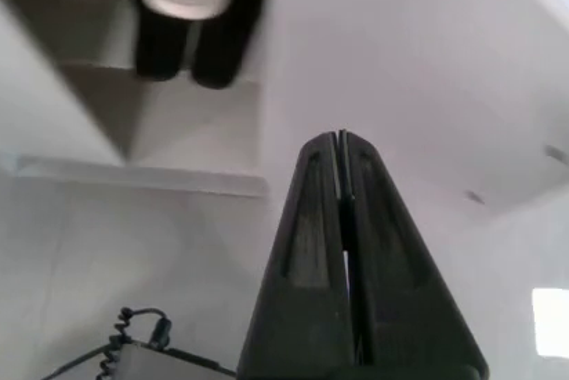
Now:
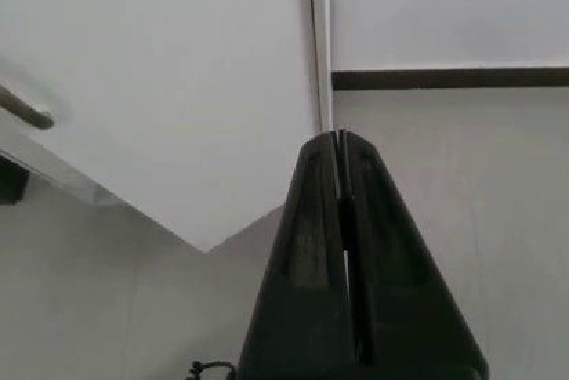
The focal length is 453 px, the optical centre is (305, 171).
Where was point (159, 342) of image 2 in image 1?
[79, 321]
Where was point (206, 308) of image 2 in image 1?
[132, 290]
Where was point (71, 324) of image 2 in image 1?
out of view
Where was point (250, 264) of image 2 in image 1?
[182, 248]
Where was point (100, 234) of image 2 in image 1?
[19, 204]
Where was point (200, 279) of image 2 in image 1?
[129, 260]
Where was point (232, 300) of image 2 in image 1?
[161, 283]
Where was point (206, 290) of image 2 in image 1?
[134, 272]
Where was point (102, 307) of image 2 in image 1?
[17, 282]
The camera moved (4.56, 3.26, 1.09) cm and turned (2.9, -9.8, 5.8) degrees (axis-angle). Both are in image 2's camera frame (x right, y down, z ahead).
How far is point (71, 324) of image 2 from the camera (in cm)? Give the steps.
Same point in image 1: out of view, so can't triangulate
Estimated depth ≈ 102.5 cm
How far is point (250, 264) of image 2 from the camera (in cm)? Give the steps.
Same point in image 1: (182, 248)
Lens distortion: small
Without the rotation = (182, 248) rotated by (-2.9, 9.8, -5.8) degrees = (271, 277)
Parallax in x = 271 − 250 = 21 px
Pixels from centre = 271 − 305 = -34 px
Depth = (focal length × move right − pixels from centre × move ahead) ÷ parallax = (453 × 4.56 − (-34) × 1.09) ÷ 21 = (2065.68 − (-37.06)) ÷ 21 = 2102.74 ÷ 21 = 100.1 cm
